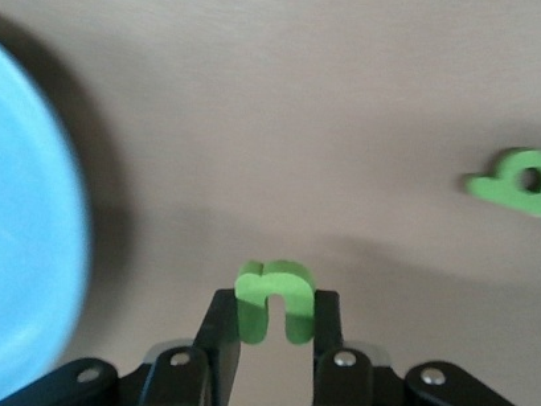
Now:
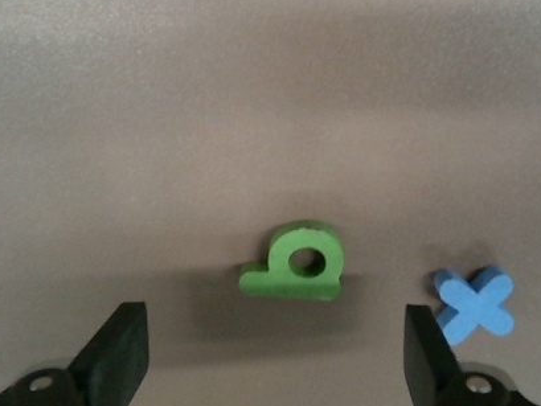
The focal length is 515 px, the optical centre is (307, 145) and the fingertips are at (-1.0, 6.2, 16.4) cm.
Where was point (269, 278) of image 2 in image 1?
[497, 186]
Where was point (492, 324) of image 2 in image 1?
out of view
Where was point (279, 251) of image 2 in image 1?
[510, 167]
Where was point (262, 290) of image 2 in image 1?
[488, 195]
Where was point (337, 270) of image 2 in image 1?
out of view
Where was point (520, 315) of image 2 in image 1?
out of view
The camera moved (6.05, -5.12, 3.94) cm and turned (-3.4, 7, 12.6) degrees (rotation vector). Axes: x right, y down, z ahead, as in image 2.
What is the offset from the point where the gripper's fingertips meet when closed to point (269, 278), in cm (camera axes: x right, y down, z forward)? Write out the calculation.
Same point in image 1: (497, 186)
Lens distortion: small
Without the rotation = (497, 186) rotated by (3.4, -7, -12.6) degrees = (429, 121)
Parallax in x = 429 - 269 = 160 px
Pixels from centre = 429 - 307 = 122 px
Depth = (focal length · move right - pixels from centre · move ahead) / parallax = (515 · 6.05 - 122 · 3.94) / 160 = (3115.75 - 480.68) / 160 = 2635.07 / 160 = 16.5 cm
Right of the camera = (x - centre x) · depth / focal length = (269 - 307) · 16.5 / 515 = -1.2 cm
Down from the camera = (y - centre y) · depth / focal length = (278 - 145) · 16.5 / 515 = 4.3 cm
From the fingertips = (right, down, depth) - fingertips = (-1.2, 4.3, 16.5) - (-1.0, 6.2, 16.4) = (-0.2, -1.9, 0.1) cm
Between the fingers? no
